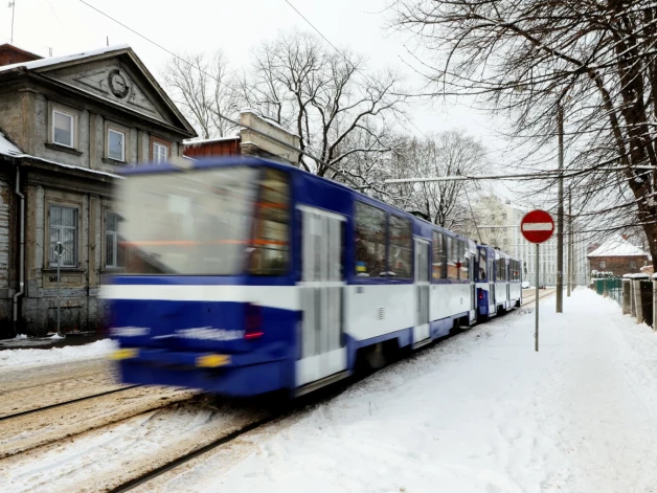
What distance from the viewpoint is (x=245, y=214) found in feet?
19.3

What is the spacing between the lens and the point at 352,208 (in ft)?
25.8

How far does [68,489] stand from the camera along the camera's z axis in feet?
14.0

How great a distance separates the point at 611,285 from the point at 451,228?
1265 centimetres

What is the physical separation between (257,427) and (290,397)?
494mm

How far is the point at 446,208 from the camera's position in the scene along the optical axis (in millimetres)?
42867

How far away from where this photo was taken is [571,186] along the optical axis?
923 centimetres

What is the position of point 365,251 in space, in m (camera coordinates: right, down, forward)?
(0.56, 0.08, 8.28)

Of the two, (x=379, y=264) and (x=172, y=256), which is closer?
(x=172, y=256)

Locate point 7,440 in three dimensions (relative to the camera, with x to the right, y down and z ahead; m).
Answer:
(-3.28, 1.98, 5.60)

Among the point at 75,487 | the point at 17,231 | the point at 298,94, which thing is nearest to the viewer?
the point at 75,487

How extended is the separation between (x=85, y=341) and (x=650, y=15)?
48.1 ft

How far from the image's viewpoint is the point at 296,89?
33.7 meters

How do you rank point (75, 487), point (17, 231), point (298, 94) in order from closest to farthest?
1. point (75, 487)
2. point (17, 231)
3. point (298, 94)

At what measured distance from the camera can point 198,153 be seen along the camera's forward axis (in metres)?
31.1

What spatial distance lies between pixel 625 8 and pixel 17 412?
27.7 ft

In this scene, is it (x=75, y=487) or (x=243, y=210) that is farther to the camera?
(x=243, y=210)

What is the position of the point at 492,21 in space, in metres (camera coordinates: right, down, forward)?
(1.94, -2.66, 6.43)

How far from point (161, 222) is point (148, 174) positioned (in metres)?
0.71

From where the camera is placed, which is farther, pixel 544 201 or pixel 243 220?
pixel 544 201

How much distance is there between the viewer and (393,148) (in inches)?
1278

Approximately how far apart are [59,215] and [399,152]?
2068cm

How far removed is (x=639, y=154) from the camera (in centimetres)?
933
